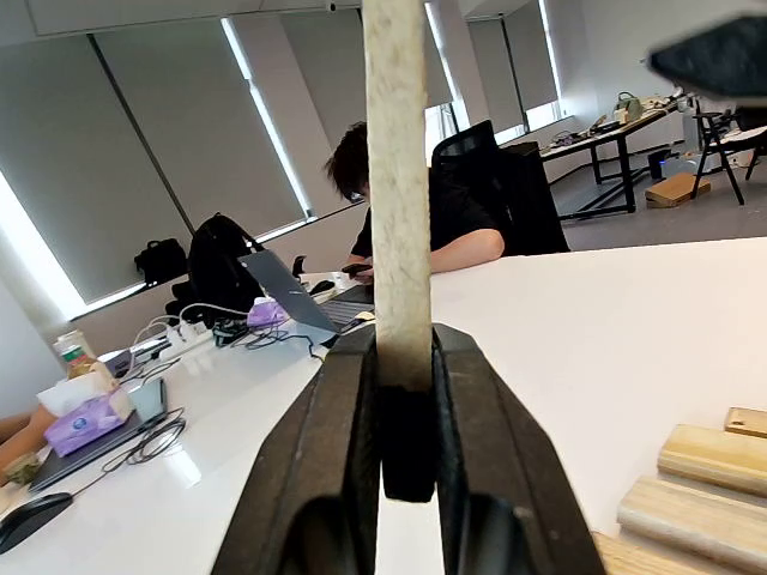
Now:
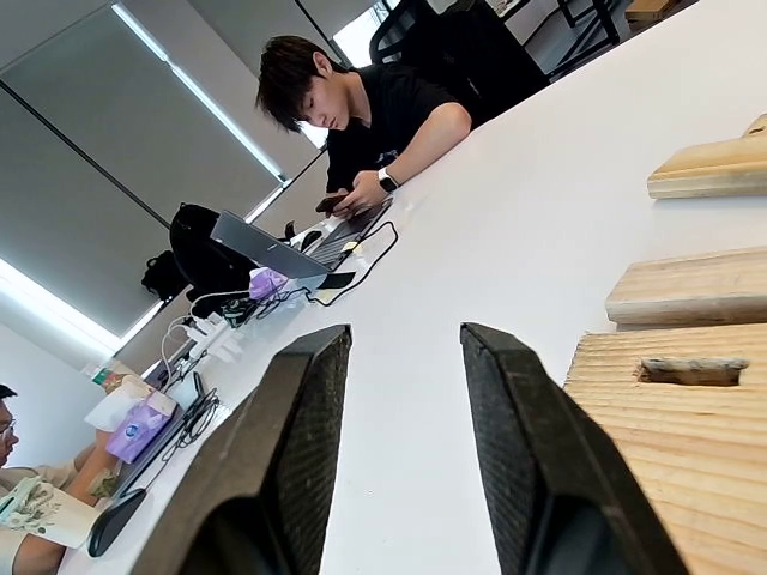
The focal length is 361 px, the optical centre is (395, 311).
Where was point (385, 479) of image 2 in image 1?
out of view
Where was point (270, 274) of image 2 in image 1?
[274, 308]
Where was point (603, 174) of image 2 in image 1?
[621, 363]
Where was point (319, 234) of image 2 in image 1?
[331, 285]
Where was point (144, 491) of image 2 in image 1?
[70, 499]
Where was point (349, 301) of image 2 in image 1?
hidden
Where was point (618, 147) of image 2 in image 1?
[637, 343]
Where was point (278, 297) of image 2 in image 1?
[275, 334]
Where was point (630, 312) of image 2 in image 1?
[638, 523]
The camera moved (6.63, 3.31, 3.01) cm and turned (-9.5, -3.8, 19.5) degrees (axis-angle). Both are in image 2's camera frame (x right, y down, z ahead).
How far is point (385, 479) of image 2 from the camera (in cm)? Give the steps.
In image 1: out of view, so can't triangulate
Depth by eye ≈ 25.7 cm
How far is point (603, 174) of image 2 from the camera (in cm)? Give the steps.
In image 1: (621, 363)
Lens distortion: small
Without the rotation = (621, 363) rotated by (9.5, 3.8, -19.5) degrees = (652, 218)
Disparity in x = 652 − 603 = 49 px
Pixels from centre = 652 − 395 = 257 px
Depth = (focal length × move right − pixels from centre × move ahead) ÷ disparity = (361 × 6.63 − 257 × 3.01) ÷ 49 = (2393.43 − 773.57) ÷ 49 = 1619.86 ÷ 49 = 33.1 cm
